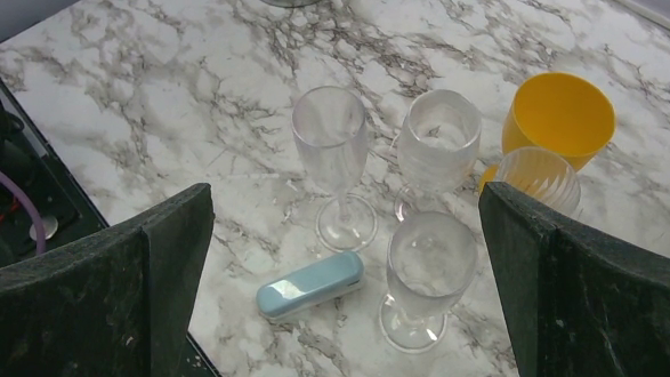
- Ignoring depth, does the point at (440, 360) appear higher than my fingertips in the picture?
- No
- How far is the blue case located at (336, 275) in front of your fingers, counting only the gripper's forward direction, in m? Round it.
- 0.08 meters
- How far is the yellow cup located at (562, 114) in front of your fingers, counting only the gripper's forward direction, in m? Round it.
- 0.18 meters
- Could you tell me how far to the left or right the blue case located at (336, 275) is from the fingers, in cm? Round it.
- 2 centimeters to the left
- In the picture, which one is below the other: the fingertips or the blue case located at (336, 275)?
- The blue case located at (336, 275)
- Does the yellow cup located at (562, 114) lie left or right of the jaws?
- Right
